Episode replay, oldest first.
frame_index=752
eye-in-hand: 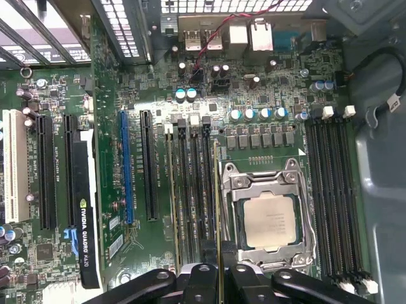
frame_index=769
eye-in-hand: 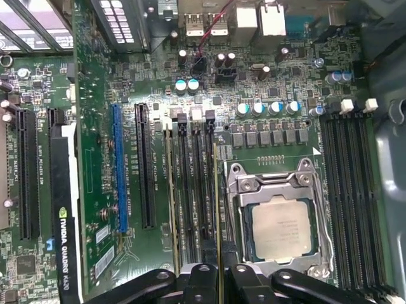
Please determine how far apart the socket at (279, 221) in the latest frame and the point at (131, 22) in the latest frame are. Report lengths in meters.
About 0.170 m.
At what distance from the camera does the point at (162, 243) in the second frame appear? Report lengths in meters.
About 0.183 m.
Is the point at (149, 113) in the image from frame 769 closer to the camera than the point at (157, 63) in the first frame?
Yes.
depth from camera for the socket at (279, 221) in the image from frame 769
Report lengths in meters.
About 0.185 m.
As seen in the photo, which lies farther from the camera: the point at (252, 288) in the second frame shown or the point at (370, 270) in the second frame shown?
The point at (370, 270) in the second frame shown.
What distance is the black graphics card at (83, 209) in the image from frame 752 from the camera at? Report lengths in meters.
About 0.137 m.
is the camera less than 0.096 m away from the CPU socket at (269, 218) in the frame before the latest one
No.
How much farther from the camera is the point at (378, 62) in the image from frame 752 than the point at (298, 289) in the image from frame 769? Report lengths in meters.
0.099 m.
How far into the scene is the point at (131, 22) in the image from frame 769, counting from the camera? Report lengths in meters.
About 0.157 m.
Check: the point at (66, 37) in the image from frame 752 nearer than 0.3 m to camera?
Yes.
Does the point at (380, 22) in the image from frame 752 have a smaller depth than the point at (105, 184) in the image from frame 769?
No.
